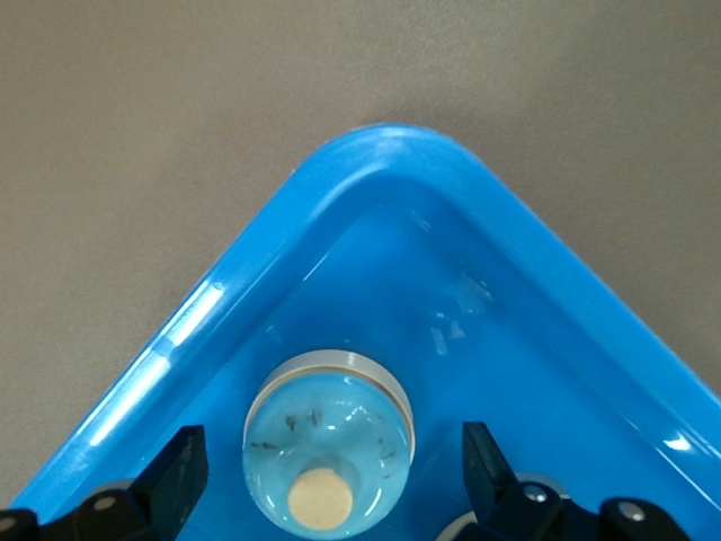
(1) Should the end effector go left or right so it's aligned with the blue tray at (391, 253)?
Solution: right
